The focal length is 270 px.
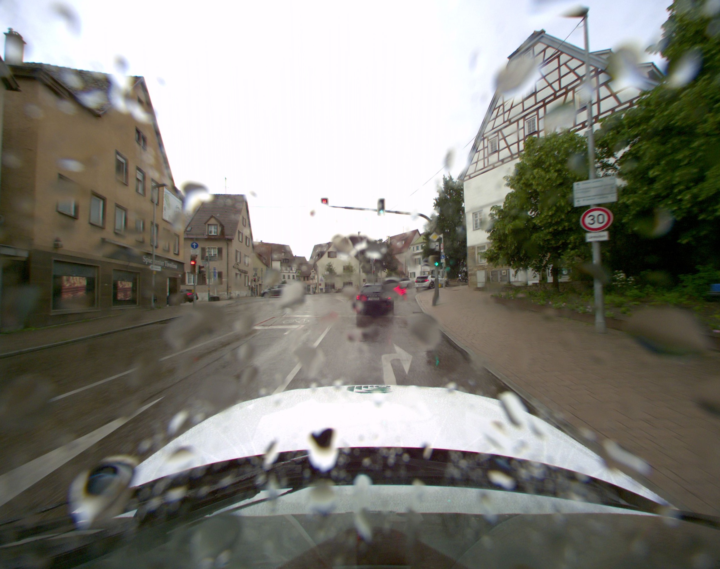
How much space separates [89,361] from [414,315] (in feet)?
34.6

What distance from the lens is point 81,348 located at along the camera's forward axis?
668cm

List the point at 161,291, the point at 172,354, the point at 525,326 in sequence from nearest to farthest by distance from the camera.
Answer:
the point at 172,354, the point at 525,326, the point at 161,291

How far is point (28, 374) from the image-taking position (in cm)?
465

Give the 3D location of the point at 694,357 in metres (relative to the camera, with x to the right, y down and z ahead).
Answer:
(5.61, 1.24, 4.59)

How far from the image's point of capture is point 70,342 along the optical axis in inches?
292

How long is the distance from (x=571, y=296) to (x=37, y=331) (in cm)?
2032

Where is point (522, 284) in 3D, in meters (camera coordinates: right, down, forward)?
(11.63, 0.11, 19.84)

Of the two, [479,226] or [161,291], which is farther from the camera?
[479,226]

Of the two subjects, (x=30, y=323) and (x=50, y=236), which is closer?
(x=30, y=323)

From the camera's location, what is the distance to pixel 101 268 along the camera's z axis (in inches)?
535

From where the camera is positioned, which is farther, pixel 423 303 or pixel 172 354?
pixel 423 303

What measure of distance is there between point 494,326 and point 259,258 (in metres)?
54.9

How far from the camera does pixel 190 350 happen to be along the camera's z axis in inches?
246

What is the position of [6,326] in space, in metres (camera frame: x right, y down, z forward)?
(-12.21, 1.47, 9.17)

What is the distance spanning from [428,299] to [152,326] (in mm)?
14859

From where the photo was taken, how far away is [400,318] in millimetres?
11440

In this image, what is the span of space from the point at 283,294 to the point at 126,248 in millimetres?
16434

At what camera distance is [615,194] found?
657 cm

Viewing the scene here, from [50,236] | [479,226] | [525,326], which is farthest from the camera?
[479,226]

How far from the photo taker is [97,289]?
1331cm

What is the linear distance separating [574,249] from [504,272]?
10803 millimetres

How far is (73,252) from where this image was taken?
11713 millimetres
